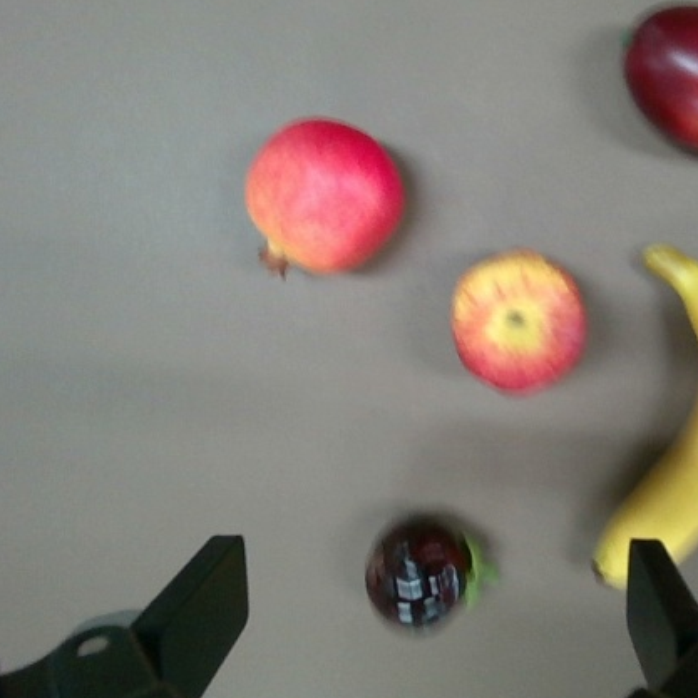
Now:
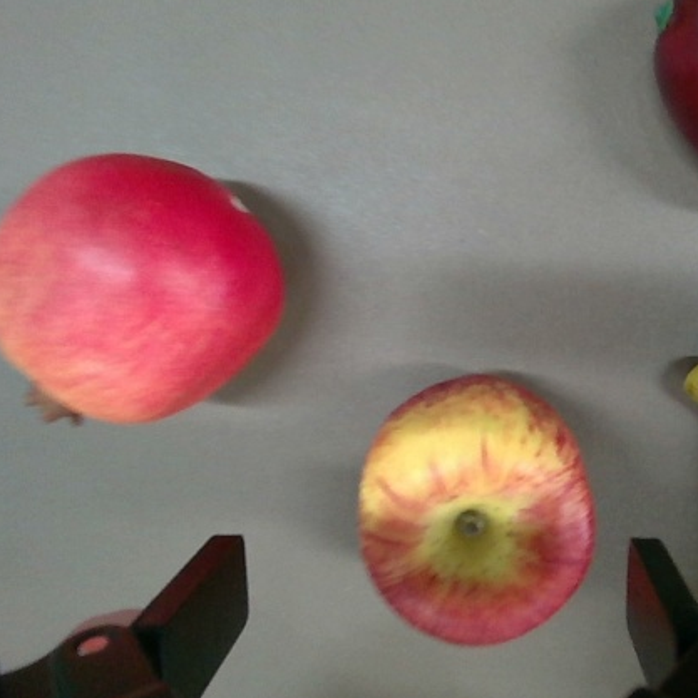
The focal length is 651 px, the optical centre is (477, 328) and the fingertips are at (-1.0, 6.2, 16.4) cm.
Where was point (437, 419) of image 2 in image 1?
[497, 260]
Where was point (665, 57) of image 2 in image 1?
[626, 64]
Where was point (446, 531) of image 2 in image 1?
[501, 322]
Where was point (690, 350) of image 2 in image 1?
[645, 239]
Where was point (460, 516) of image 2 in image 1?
[510, 314]
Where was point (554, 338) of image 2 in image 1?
[565, 234]
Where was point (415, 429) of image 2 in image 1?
[485, 265]
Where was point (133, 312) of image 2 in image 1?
[338, 203]
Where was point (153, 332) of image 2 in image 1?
[348, 214]
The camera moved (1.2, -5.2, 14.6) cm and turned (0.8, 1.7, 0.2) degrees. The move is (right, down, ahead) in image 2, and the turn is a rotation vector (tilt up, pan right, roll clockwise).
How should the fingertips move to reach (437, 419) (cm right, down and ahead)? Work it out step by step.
Match in image 1: (497, 260)
Lens distortion: small
Without the rotation = (497, 260) rotated by (-0.8, -1.7, -0.2) degrees = (477, 269)
Disparity in y = 269 − 419 = -150 px
Pixels from centre = 269 − 328 = -59 px
Depth = (focal length × move down − pixels from centre × move ahead) / disparity = (651 × (-5.2) − (-59) × 14.6) / (-150) = (-3385.2 − (-861.4)) / (-150) = -2523.8 / (-150) = 16.8 cm
Right of the camera = (x − centre x) × depth / focal length = (437 − 477) × 16.8 / 651 = -1.0 cm
Down from the camera = (y − centre y) × depth / focal length = (419 − 328) × 16.8 / 651 = 2.3 cm
Offset = (right, down, depth) − fingertips = (-1.0, 2.3, 16.8) − (-1.0, 6.2, 16.4) = (0.0, -3.9, 0.4) cm
Would closing now pinch that exact spot? no
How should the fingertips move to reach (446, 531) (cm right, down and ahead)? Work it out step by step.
Match in image 1: (501, 322)
Lens distortion: small
Without the rotation = (501, 322) rotated by (-0.8, -1.7, -0.2) degrees = (482, 331)
Disparity in y = 331 − 531 = -200 px
Pixels from centre = 331 − 328 = 3 px
Depth = (focal length × move down − pixels from centre × move ahead) / disparity = (651 × (-5.2) − 3 × 14.6) / (-200) = (-3385.2 − 43.8) / (-200) = -3429 / (-200) = 17.1 cm
Right of the camera = (x − centre x) × depth / focal length = (446 − 477) × 17.1 / 651 = -0.8 cm
Down from the camera = (y − centre y) × depth / focal length = (531 − 328) × 17.1 / 651 = 5.3 cm
Offset = (right, down, depth) − fingertips = (-0.8, 5.3, 17.1) − (-1.0, 6.2, 16.4) = (0.2, -0.9, 0.7) cm
Would closing now pinch that exact spot? maybe
